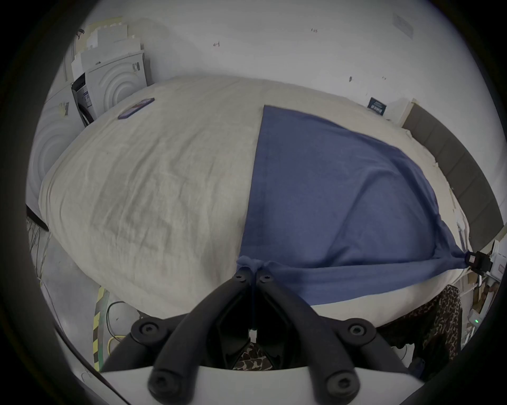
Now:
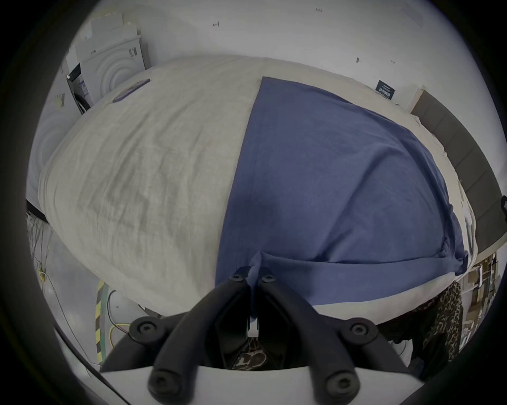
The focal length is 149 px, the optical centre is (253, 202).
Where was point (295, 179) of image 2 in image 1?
[298, 208]
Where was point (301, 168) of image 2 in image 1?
[302, 198]
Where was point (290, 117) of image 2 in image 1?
[291, 149]
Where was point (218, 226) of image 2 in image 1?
[237, 249]
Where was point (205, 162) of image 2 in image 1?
[221, 193]
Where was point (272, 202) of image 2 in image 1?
[279, 229]
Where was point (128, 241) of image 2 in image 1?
[152, 262]
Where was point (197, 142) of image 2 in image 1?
[211, 173]
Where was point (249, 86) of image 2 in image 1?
[253, 116]
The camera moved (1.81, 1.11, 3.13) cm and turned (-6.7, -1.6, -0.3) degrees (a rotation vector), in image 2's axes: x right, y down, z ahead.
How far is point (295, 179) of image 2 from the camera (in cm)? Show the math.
Same point in image 1: (298, 208)
Lens distortion: small
With the camera's turn undone = (298, 208) rotated by (6.7, 1.6, 0.3) degrees = (303, 191)
Disparity in y = 191 - 179 = 12 px
Pixels from centre = 191 - 202 = -11 px
Depth = (focal length * move down - pixels from centre * move ahead) / disparity = (149 * 1.11 - (-11) * 3.13) / 12 = (165.39 - (-34.43)) / 12 = 199.82 / 12 = 16.7 cm
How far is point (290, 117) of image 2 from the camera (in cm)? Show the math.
Same point in image 1: (291, 149)
Lens distortion: too large to triangulate
Depth: about 22.1 cm
